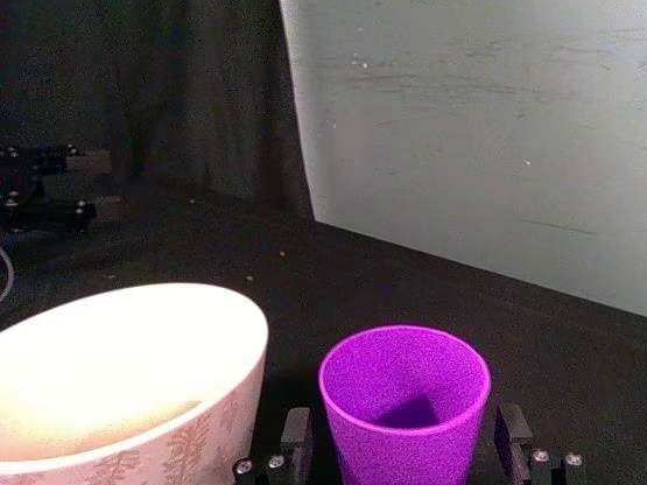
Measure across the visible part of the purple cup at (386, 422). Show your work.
Physical span ~ 5.5 cm
Opposite edges: (330, 426), (481, 416)
Apparent span = sqrt((481 - 330)**2 + (426 - 416)**2) = 151 px
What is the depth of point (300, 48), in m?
0.910
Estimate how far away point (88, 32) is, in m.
0.730
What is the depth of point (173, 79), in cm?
83.4
